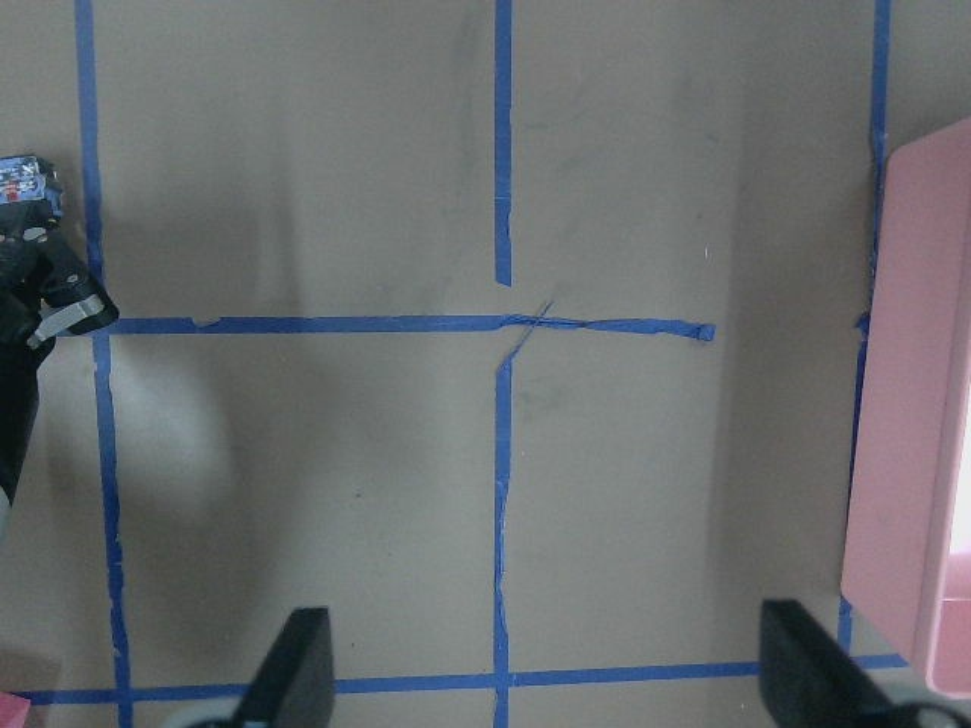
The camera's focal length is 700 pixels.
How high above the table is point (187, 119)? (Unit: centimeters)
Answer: about 0.0 cm
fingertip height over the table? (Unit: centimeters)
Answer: about 28.5 cm
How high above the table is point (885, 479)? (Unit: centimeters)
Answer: about 3.8 cm
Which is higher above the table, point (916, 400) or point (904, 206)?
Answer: point (916, 400)
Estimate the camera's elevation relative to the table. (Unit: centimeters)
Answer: about 43.5 cm
